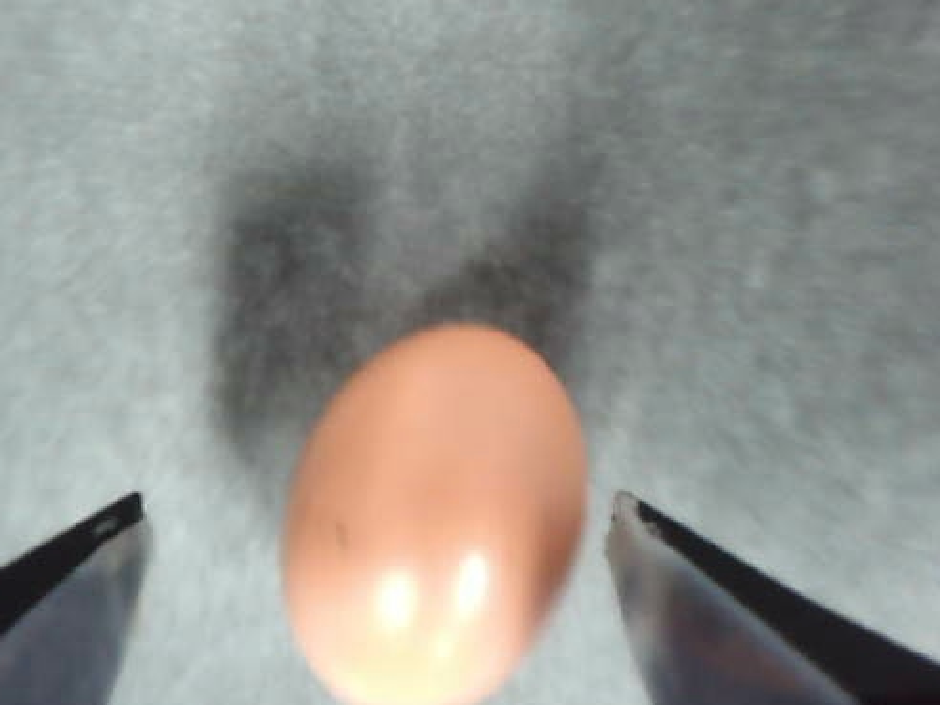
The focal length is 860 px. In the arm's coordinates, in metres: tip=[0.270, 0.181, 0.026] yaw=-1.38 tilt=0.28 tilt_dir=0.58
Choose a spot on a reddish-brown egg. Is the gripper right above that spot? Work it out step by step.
Reddish-brown egg: pixel (438, 516)
Where the gripper would land: (381, 515)
Gap right in the image ≈ 0.011 m
Gap up in the image ≈ 0.007 m
Image right, in the arm's axes = (cos(yaw), sin(yaw)) = (cos(-1.38), sin(-1.38)) = (0.190, -0.982)
Image up, in the arm's axes = (-sin(yaw), cos(yaw)) = (0.982, 0.190)
Move = gap right * image right + gap up * image up = 0.011 * (0.190, -0.982) + 0.007 * (0.982, 0.190) = (0.009, -0.009) m
Goal = tip + move = (0.270, 0.181) + (0.009, -0.009) = (0.279, 0.172) m
Distance to move = sqrt(0.009^2 + (-0.009)^2) = 0.013 m
Lined up (within 0.02 m)? 0.013 < 0.02, so yes
